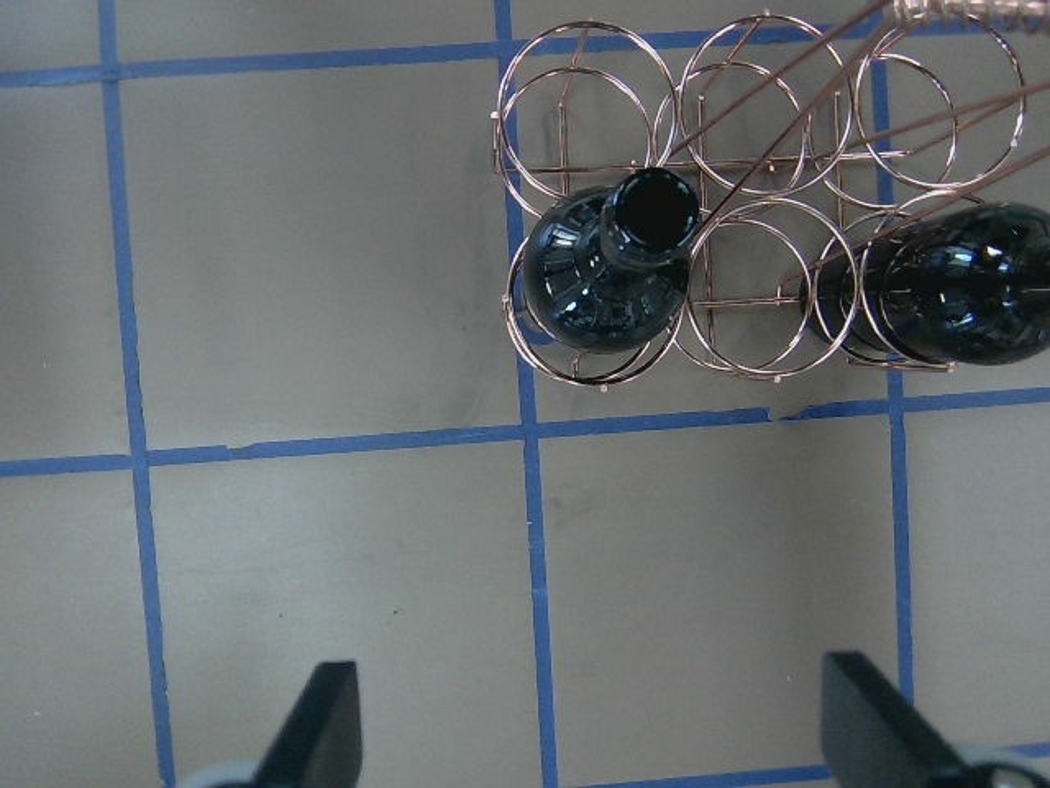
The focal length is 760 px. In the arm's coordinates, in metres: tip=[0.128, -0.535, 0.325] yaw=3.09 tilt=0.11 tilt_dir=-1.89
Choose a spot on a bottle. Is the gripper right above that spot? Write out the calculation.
Bottle: pixel (640, 230)
Where the gripper would land: (535, 493)
Gap right in the picture ≈ 0.024 m
Gap up in the picture ≈ 0.108 m
Picture right, in the arm's axes = (cos(yaw), sin(yaw)) = (cos(3.09), sin(3.09)) = (-0.999, 0.052)
Picture up, in the arm's axes = (-sin(yaw), cos(yaw)) = (-0.052, -0.999)
Move = gap right × picture right + gap up × picture up = 0.024 × (-0.999, 0.052) + 0.108 × (-0.052, -0.999) = (-0.030, -0.107) m
Goal = tip + move = (0.128, -0.535) + (-0.030, -0.107) = (0.098, -0.642) m
Length of the move = √((-0.030)² + (-0.107)²) = 0.111 m
Lined up (within 0.02 m)? 0.111 ≥ 0.02, so no
